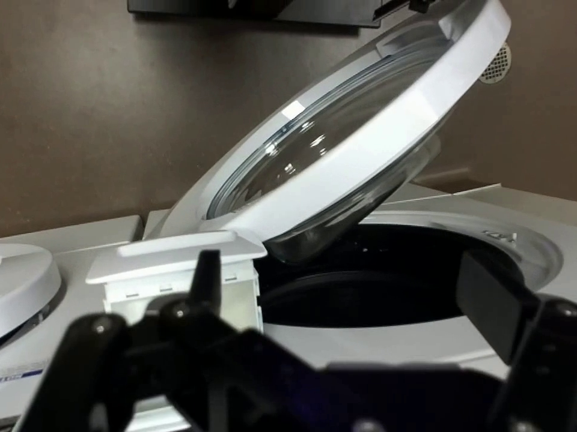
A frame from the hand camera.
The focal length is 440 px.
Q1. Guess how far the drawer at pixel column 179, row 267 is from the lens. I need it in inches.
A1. About 12.7 in

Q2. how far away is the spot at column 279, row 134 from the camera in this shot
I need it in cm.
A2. About 80.1 cm

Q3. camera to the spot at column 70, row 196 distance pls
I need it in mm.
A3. About 1082 mm

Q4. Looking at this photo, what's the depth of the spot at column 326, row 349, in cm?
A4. About 41.1 cm

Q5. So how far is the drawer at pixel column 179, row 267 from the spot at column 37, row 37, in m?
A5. About 0.951 m

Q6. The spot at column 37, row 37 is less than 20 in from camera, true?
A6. No

